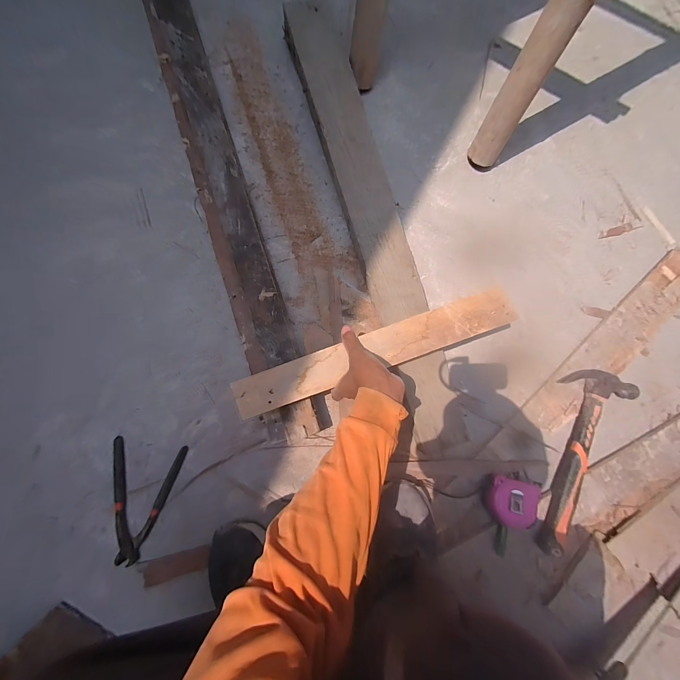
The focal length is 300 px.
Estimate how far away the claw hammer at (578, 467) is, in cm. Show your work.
Edge pixels: (619, 378), (537, 544)
Real span parallel to the image plane ≈ 32.4 cm
Span in the image = sqrt((619 - 537)^2 + (544 - 378)^2) = 185 px
Depth = focal length * real span / span in the image = 300 * 32.4 / 185 = 52.5 cm
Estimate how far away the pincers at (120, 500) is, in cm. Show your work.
Edge pixels: (186, 445), (115, 565)
Real span parallel to the image plane ≈ 25.4 cm
Span in the image = sqrt((186 - 115)^2 + (565 - 445)^2) = 139 px
Depth = focal length * real span / span in the image = 300 * 25.4 / 139 = 54.8 cm
